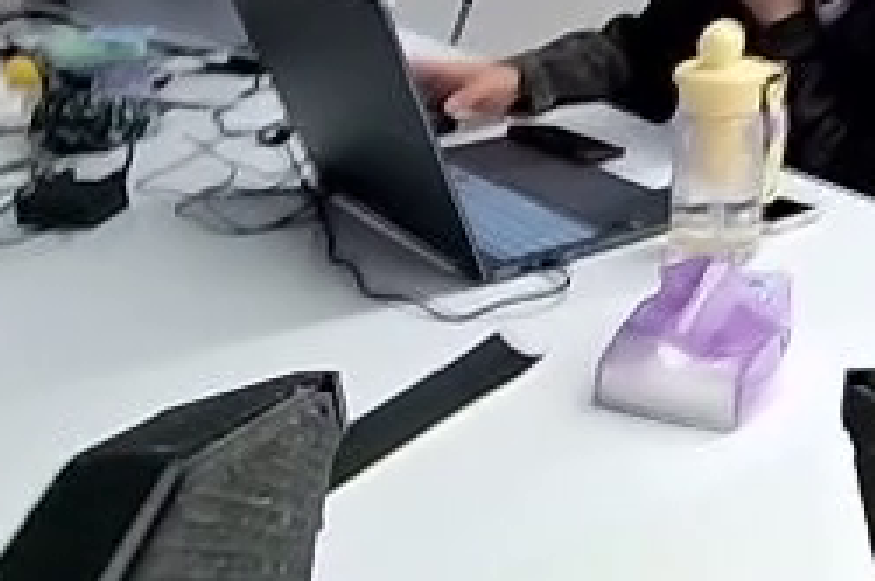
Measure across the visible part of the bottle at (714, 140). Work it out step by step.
Physical span: about 8.3 cm
Opposite edges: (677, 139), (782, 143)
Span in pixels = sqrt((782 - 677)^2 + (143 - 139)^2) = 105 px
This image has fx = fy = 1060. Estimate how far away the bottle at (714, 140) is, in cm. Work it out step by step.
Distance from the camera = focal length * physical span / span in pixels = 1060 * 8.3 / 105 = 83.8 cm
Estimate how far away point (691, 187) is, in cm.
80.3
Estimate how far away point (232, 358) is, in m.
0.71
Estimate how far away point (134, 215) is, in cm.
95.1
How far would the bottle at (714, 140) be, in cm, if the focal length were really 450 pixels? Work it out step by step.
Distance from the camera = focal length * physical span / span in pixels = 450 * 8.3 / 105 = 35.6 cm
